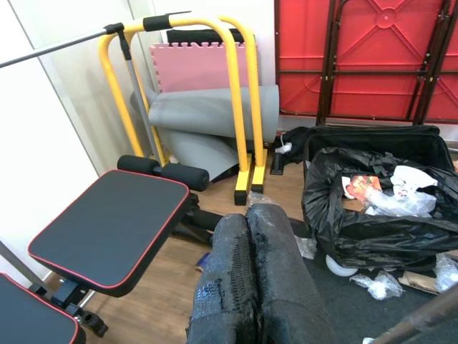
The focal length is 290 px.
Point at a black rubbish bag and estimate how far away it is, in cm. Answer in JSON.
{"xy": [360, 240], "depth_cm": 91.2}
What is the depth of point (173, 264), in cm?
104.2
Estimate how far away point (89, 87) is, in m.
1.189
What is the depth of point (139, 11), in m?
1.389
